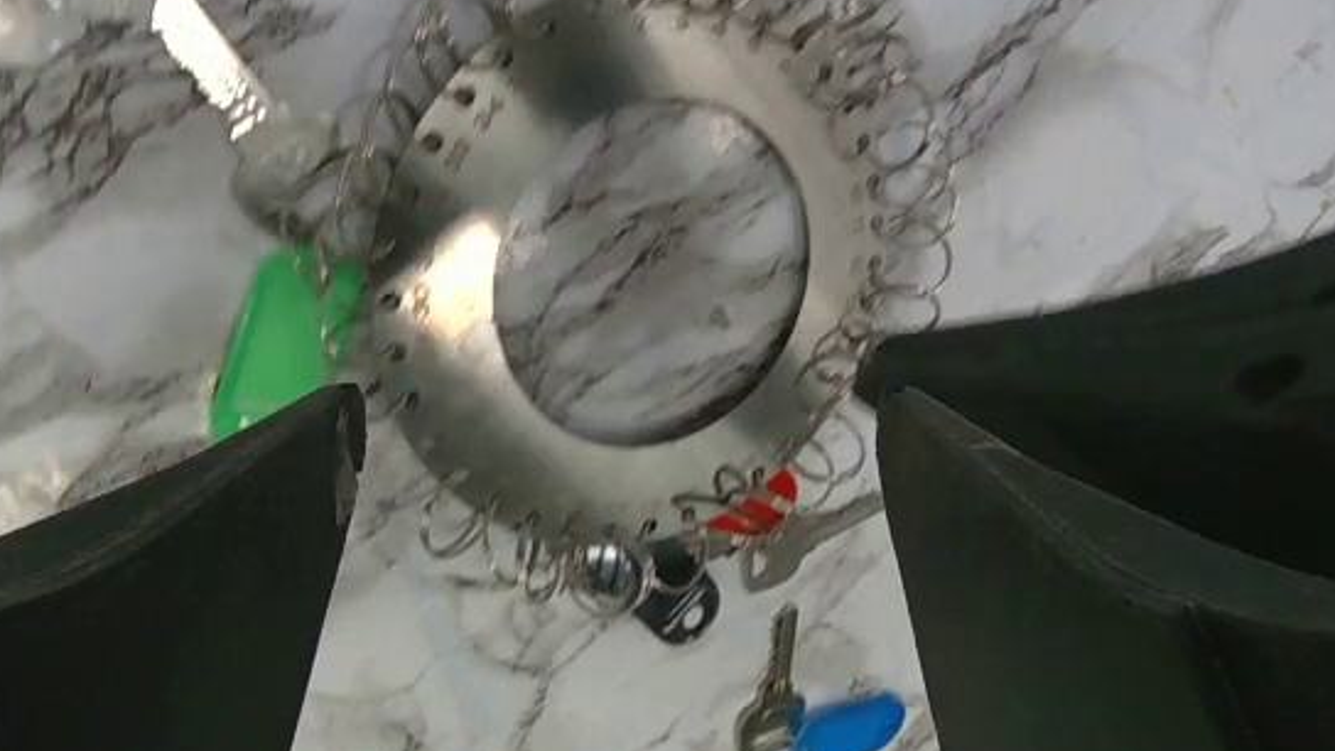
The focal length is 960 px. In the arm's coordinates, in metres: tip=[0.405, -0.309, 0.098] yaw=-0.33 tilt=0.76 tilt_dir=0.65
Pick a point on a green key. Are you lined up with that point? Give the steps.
Green key: at (276, 354)
Where the gripper would land if lowered vertically: (470, 291)
Error right in the image ≈ -0.042 m
Error up in the image ≈ -0.007 m
Image right, in the arm's axes = (cos(yaw), sin(yaw)) = (cos(-0.33), sin(-0.33)) = (0.946, -0.324)
Image up, in the arm's axes = (-sin(yaw), cos(yaw)) = (0.324, 0.946)
Move = error right × image right + error up × image up = -0.042 × (0.946, -0.324) + (-0.007) × (0.324, 0.946) = (-0.042, 0.007) m
Goal = tip + move = (0.405, -0.309) + (-0.042, 0.007) = (0.363, -0.302) m
Distance to move = √((-0.042)² + 0.007²) = 0.043 m
Lined up (within 0.02 m)? 0.043 ≥ 0.02, so no
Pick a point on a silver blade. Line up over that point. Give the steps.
Silver blade: at (177, 18)
Where the gripper would land if lowered vertically: (470, 291)
Error right in the image ≈ -0.052 m
Error up in the image ≈ 0.059 m
Image right, in the arm's axes = (cos(yaw), sin(yaw)) = (cos(-0.33), sin(-0.33)) = (0.946, -0.324)
Image up, in the arm's axes = (-sin(yaw), cos(yaw)) = (0.324, 0.946)
Move = error right × image right + error up × image up = -0.052 × (0.946, -0.324) + 0.059 × (0.324, 0.946) = (-0.030, 0.073) m
Goal = tip + move = (0.405, -0.309) + (-0.030, 0.073) = (0.375, -0.236) m
Distance to move = √((-0.030)² + 0.073²) = 0.079 m
Lined up already (within 0.02 m)? 0.079 ≥ 0.02, so no
